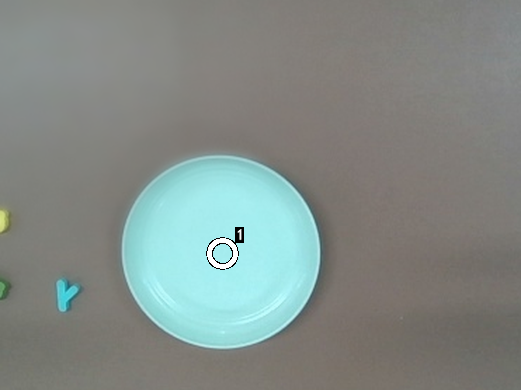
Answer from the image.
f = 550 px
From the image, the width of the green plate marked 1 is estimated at 20.0 centimeters.
